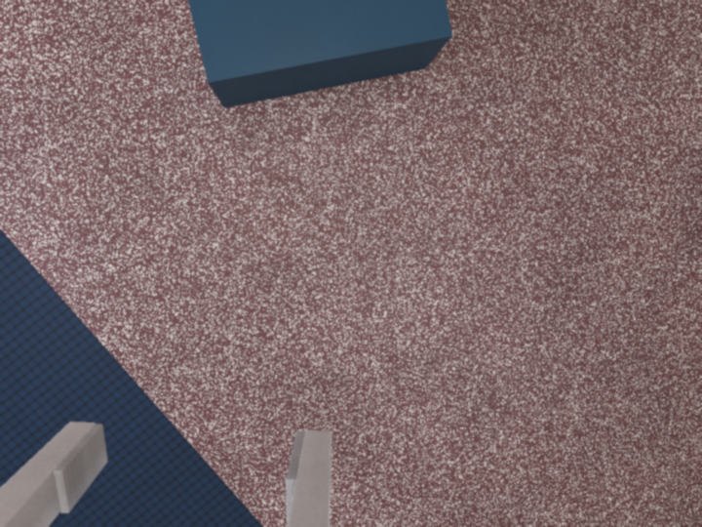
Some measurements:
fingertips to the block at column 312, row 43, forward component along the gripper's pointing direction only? 19.8 centimeters
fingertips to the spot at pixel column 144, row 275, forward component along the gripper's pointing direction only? 21.4 centimeters
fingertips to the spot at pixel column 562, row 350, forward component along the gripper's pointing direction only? 24.2 centimeters
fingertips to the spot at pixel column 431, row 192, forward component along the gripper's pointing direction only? 25.2 centimeters
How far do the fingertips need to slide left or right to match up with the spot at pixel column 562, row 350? 19.2 centimeters right
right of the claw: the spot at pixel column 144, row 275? No
